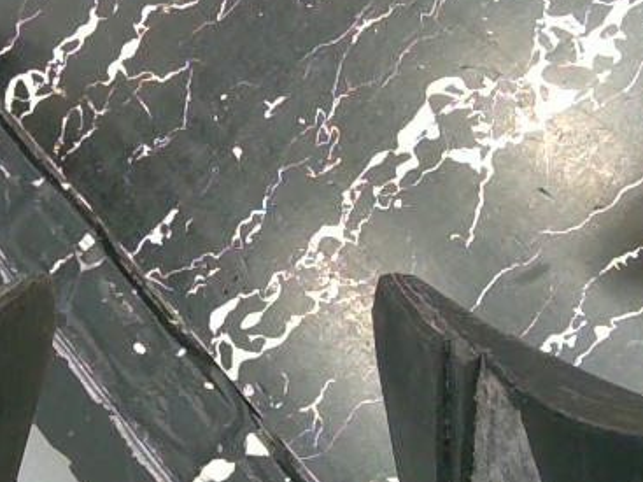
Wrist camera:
> Can you tell how far the spot at (360, 421) is from the camera?
40 cm
> The spot at (0, 358) and the spot at (456, 16): distance?
32 cm
> Who's closer to the camera, the spot at (0, 358) or the spot at (505, 269)?
the spot at (0, 358)
> Is the spot at (298, 451) out past 19 cm from the camera?
yes
